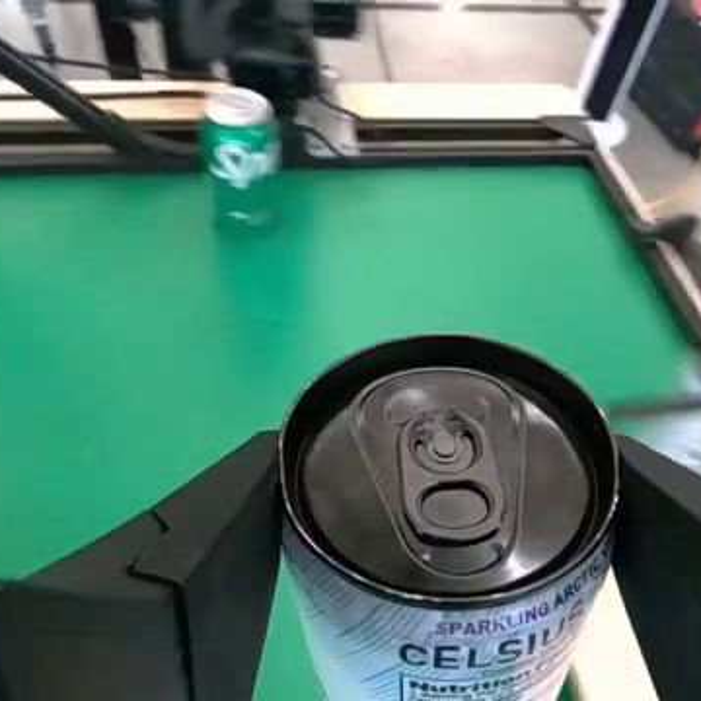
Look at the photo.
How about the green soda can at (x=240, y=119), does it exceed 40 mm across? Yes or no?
yes
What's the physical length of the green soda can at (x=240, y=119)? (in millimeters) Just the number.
118
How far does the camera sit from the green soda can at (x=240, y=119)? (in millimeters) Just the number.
523
